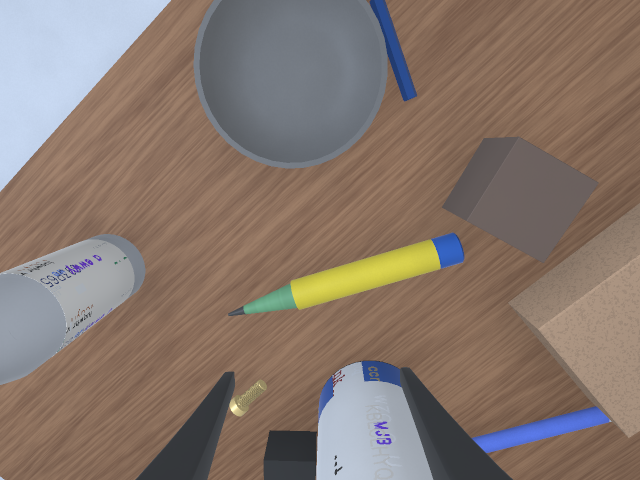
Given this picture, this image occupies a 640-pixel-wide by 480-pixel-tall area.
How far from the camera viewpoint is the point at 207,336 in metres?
0.266

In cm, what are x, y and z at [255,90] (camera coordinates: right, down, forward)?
(-3.6, -8.3, 22.8)

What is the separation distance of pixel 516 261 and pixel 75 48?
28.5cm

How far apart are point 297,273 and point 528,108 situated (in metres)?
0.164

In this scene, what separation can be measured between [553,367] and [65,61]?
1.145 feet

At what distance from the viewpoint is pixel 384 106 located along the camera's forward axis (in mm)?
232

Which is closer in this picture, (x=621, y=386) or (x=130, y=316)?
(x=621, y=386)

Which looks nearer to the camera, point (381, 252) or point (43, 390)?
point (381, 252)

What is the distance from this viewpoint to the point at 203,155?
24.0cm

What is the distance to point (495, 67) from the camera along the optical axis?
8.91 inches

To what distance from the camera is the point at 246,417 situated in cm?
27.9

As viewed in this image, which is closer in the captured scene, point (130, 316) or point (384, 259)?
point (384, 259)

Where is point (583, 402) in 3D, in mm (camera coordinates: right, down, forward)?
(174, 107, 272)

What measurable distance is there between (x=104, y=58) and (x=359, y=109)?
0.146m

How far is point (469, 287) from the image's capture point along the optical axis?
255 millimetres

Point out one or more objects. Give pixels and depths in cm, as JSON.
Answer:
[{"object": "can", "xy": [368, 427], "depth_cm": 20.2}, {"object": "block", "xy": [290, 455], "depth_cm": 25.8}, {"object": "marker", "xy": [361, 275], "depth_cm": 23.6}, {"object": "bowl", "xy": [290, 76], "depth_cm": 22.6}, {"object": "bottle", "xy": [62, 299], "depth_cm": 17.9}, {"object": "cube", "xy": [519, 194], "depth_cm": 19.7}]

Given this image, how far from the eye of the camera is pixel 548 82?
22.8cm

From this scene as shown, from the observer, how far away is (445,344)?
26.4cm
